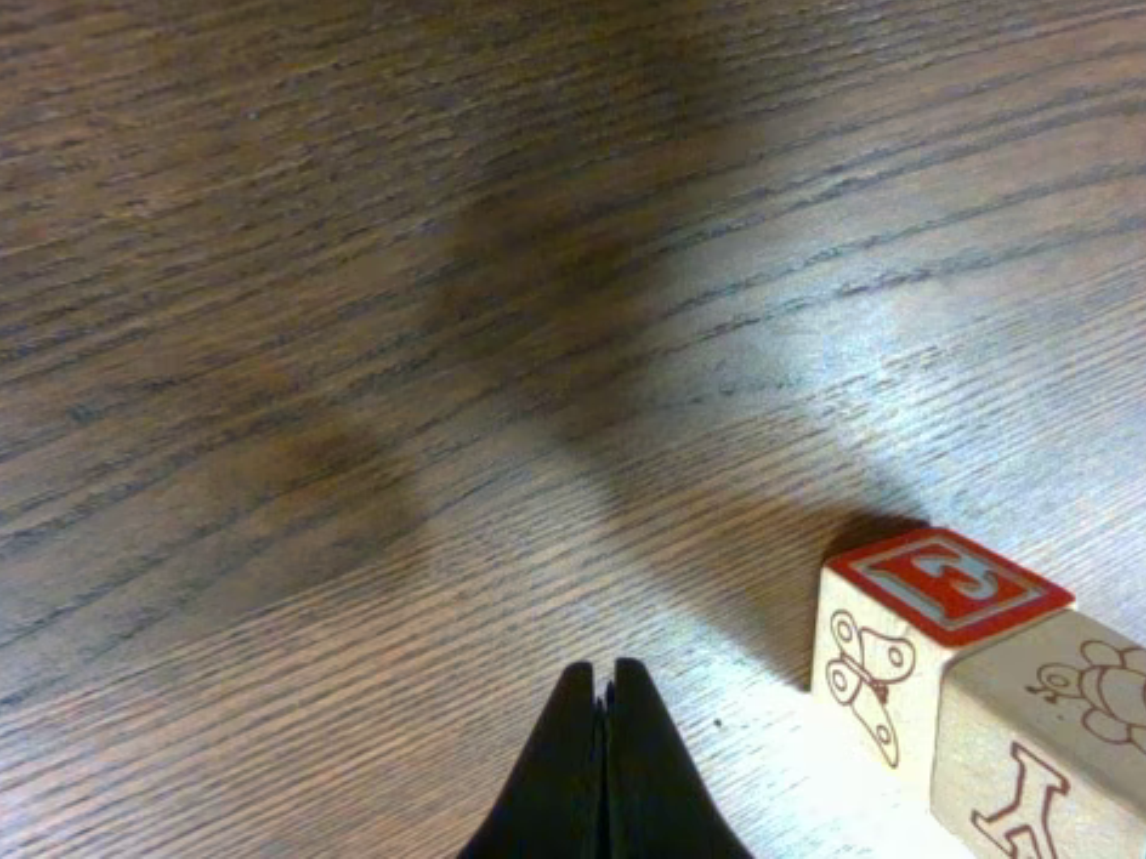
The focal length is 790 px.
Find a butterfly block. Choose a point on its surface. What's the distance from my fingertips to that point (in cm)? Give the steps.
Where the fingertips would meet: pixel (604, 703), depth ≈ 9.5 cm
Butterfly block: pixel (926, 595), depth ≈ 13.1 cm
Forward = object depth - fingertip depth = 13.1 - 9.5 = 3.6 cm
Right of the fingertips ≈ 5.3 cm
Down from the fingertips ≈ -0.5 cm
Straight-line distance = sqrt(forward^2 + right^2 + down^2) = sqrt(3.6^2 + 5.3^2 + (-0.5)^2) = 6.4 cm
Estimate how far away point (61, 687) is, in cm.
9.2
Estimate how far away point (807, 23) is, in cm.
11.0
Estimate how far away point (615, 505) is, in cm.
11.9
